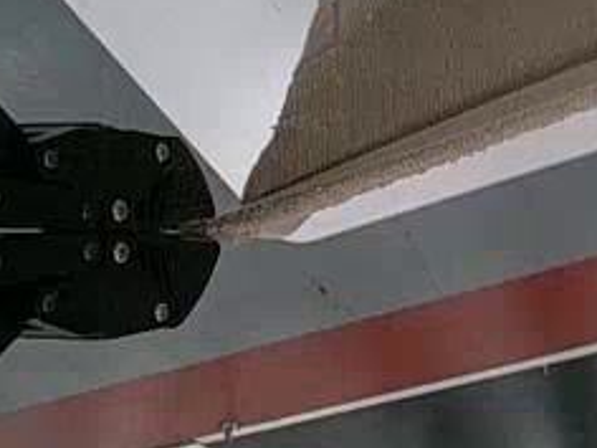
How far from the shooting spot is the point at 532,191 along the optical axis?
1.738m

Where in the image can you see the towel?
(489, 67)

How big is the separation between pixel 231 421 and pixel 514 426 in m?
1.856

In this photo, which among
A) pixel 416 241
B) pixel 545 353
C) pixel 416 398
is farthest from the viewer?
pixel 416 398

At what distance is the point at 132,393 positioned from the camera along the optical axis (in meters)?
2.905

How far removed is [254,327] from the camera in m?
2.418

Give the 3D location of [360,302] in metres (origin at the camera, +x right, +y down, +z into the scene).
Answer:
(0.262, 0.325, 2.270)

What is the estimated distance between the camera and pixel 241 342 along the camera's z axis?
2.509 m

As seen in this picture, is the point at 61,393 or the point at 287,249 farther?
the point at 61,393

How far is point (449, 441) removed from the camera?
367.1cm

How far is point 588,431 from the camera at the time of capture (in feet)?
12.046

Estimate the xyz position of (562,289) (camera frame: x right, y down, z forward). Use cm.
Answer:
(113.7, 28.5, 221.0)

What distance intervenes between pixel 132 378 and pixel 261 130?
2504 millimetres

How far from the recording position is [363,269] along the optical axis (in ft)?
6.838

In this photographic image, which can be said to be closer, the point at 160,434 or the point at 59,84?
the point at 59,84

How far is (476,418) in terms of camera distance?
3.358m

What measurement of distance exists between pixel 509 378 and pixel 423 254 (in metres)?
1.378

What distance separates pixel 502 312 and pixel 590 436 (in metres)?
2.248
